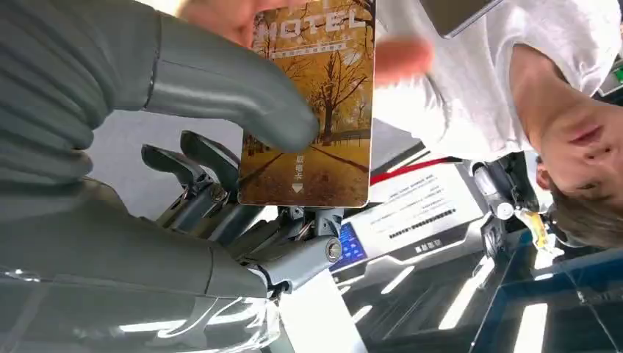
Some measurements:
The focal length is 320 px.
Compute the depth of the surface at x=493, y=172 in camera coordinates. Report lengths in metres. roughly 1.640 metres
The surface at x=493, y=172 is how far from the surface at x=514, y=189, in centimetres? roughly 12.8 centimetres
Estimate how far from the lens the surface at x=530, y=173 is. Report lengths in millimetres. roughly 1564 millimetres
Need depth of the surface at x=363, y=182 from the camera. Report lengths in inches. roughly 4.4 inches
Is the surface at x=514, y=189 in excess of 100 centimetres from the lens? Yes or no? yes
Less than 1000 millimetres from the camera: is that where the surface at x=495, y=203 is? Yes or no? no
